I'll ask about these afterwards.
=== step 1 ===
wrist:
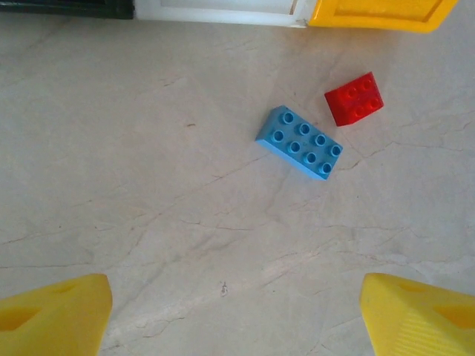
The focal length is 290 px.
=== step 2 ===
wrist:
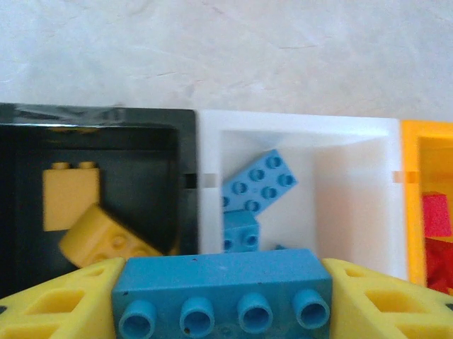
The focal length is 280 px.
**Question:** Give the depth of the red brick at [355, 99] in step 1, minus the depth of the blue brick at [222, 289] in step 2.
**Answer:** 16 cm.

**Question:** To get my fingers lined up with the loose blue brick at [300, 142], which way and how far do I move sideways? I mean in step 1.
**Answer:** Right by 5 cm.

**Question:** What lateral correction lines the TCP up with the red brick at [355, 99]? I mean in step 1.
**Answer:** Right by 10 cm.

